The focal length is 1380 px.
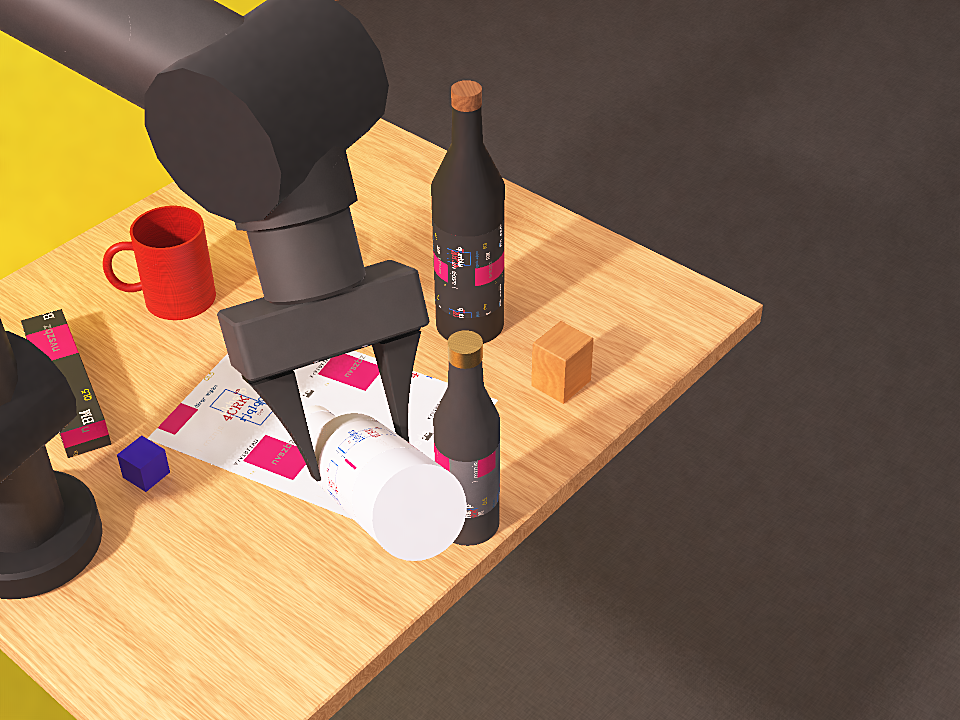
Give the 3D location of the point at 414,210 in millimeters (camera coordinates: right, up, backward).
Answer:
(-81, 184, -1697)

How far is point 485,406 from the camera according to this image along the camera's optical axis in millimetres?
1205

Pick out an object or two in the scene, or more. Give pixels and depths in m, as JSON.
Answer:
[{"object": "block", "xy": [143, 463], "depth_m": 1.338}]

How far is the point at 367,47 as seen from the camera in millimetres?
854

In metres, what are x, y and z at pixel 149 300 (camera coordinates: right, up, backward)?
(-0.370, 0.067, -1.541)

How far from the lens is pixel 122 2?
0.820m

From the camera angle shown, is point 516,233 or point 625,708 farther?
point 625,708

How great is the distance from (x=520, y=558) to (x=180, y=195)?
39.00 inches

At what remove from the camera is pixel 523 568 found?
239.7 cm

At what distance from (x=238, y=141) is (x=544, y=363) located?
0.667m

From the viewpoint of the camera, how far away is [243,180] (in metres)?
0.825

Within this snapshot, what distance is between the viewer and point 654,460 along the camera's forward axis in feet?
8.482

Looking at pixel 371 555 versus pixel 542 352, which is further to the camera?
pixel 542 352

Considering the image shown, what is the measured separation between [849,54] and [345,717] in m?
2.367

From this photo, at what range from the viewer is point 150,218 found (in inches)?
60.43

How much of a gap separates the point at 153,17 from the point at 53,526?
60.2cm

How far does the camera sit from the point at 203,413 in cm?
143.6

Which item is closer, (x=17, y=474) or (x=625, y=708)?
(x=17, y=474)
